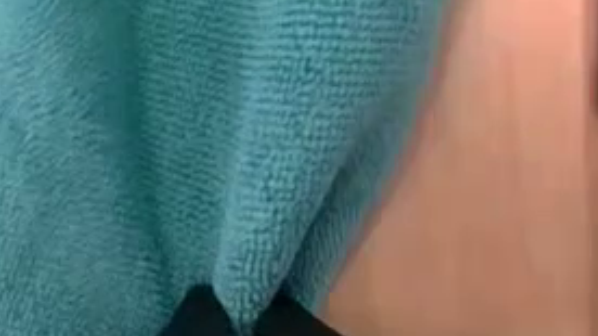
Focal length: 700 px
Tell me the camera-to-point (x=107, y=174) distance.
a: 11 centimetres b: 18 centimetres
a
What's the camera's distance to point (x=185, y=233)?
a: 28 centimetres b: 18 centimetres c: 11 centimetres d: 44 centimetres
c
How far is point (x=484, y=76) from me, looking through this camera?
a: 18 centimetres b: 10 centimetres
b
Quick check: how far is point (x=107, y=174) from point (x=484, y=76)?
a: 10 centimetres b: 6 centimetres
b
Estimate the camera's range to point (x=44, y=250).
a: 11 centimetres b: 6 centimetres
a
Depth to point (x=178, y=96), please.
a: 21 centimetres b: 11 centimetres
b
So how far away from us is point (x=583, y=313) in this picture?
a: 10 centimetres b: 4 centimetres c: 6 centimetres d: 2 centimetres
a
